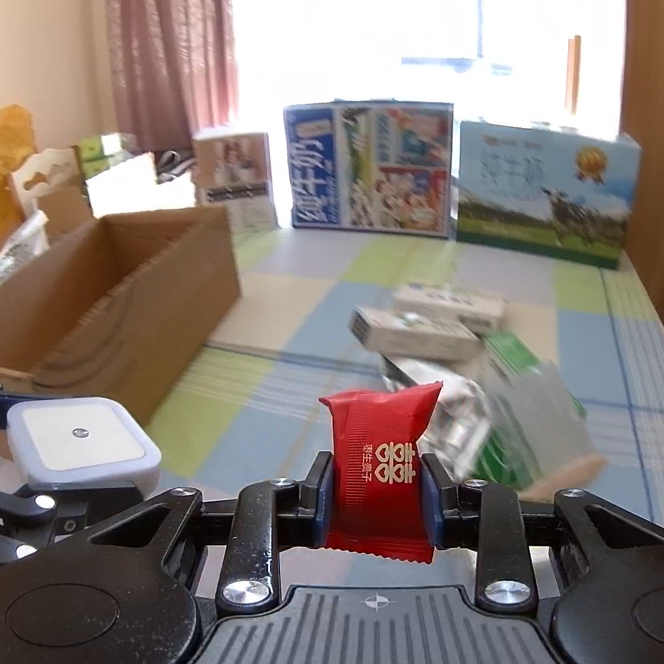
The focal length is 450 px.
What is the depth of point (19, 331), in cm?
39.9
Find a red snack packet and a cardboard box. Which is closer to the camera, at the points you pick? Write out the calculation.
Red snack packet: at (375, 518), depth ~ 12.2 cm
Cardboard box: at (110, 314), depth ~ 31.3 cm
Depths: 12.2 < 31.3
Closer to the camera: red snack packet
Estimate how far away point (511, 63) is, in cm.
138.8
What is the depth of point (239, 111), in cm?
146.0
